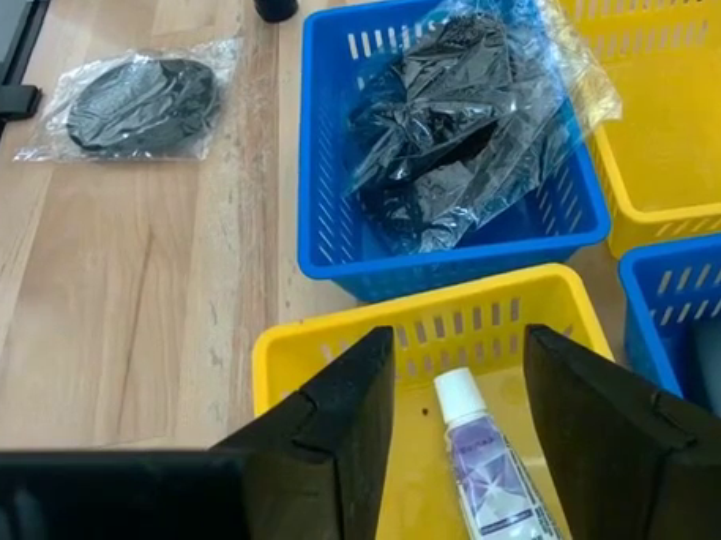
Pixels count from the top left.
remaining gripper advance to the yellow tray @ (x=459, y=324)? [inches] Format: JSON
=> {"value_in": 2.7}
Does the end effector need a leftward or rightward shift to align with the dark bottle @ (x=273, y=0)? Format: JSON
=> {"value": "left"}
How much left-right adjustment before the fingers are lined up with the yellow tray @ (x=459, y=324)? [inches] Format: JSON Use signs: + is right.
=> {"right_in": 0.3}
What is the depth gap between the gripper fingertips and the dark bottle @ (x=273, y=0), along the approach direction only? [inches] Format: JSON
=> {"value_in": 10.9}
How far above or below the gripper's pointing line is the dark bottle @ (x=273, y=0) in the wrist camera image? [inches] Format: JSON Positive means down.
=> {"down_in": -3.8}
